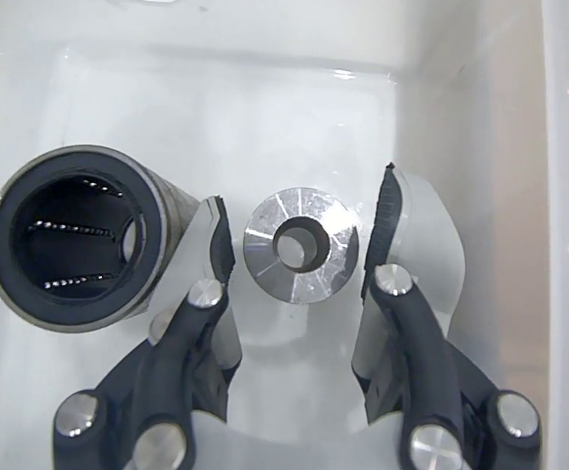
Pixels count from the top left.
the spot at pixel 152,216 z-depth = 10.4 centimeters
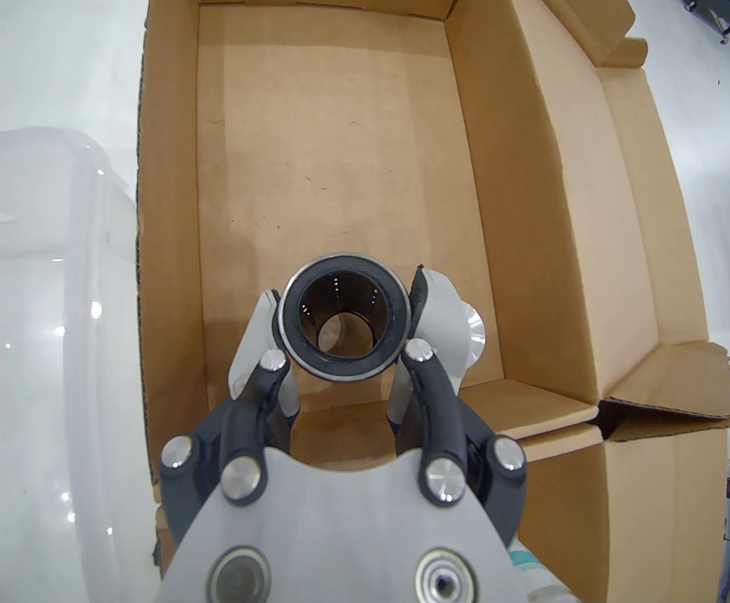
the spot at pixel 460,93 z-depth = 21.6 centimeters
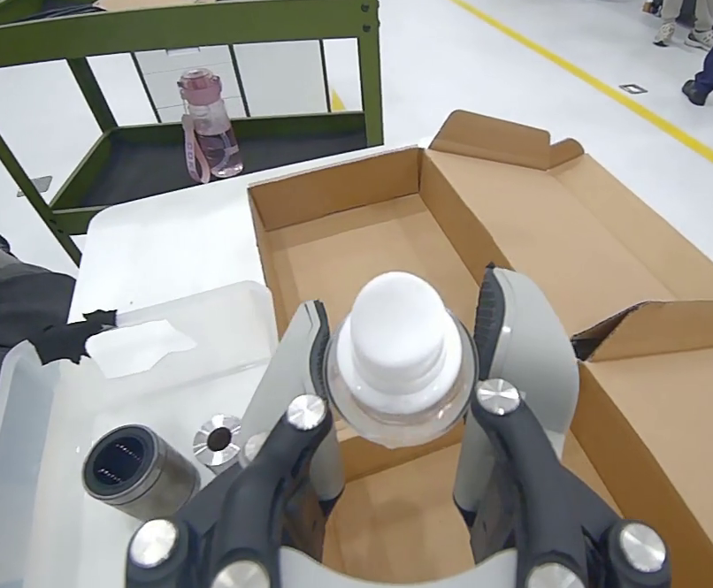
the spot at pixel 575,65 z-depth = 223.4 centimeters
